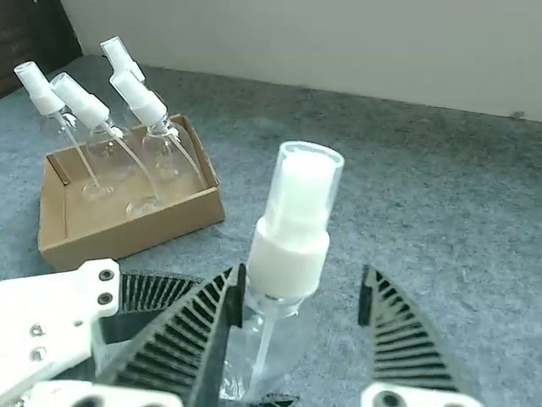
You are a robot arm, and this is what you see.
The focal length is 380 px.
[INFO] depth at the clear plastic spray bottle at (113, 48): 33.7 cm
